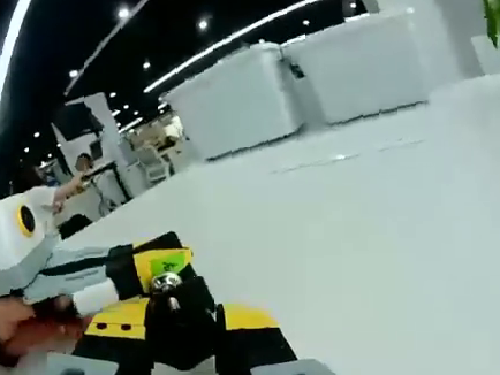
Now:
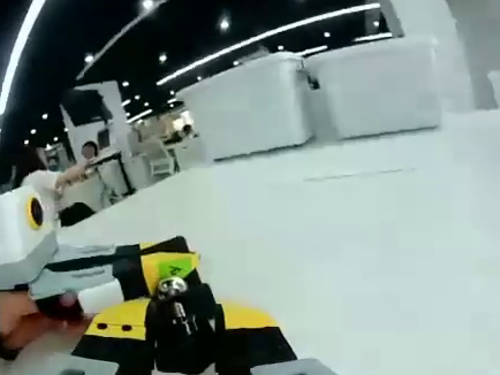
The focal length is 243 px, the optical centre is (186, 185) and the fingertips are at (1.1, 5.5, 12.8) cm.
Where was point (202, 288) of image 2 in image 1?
[197, 281]
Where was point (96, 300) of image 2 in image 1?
[91, 301]
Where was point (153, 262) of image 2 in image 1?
[146, 260]
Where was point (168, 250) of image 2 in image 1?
[161, 247]
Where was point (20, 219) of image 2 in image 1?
[11, 226]
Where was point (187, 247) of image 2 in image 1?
[179, 243]
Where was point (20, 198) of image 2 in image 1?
[10, 206]
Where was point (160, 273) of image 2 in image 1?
[153, 270]
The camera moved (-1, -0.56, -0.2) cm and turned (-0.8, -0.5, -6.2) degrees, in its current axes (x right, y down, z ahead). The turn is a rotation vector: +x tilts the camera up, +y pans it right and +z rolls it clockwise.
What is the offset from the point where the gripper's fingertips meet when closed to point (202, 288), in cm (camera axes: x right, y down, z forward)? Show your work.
In image 1: (197, 281)
Lens distortion: too large to triangulate
Estimated depth ≈ 14.0 cm
Right of the camera ≈ 1.0 cm
Down from the camera ≈ 6.4 cm
Offset = (right, down, depth) - fingertips = (1.0, 6.4, 14.0) - (1.1, 5.5, 12.8) = (-0.1, 0.9, 1.2) cm
Is that point where the fingertips would close? maybe
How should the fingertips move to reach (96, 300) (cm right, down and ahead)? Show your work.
In image 1: (91, 301)
Lens distortion: too large to triangulate
Estimated depth ≈ 14.4 cm
Right of the camera ≈ -6.2 cm
Down from the camera ≈ 7.9 cm
Offset = (right, down, depth) - fingertips = (-6.2, 7.9, 14.4) - (1.1, 5.5, 12.8) = (-7.3, 2.4, 1.6) cm
Is that point where the fingertips would close? no
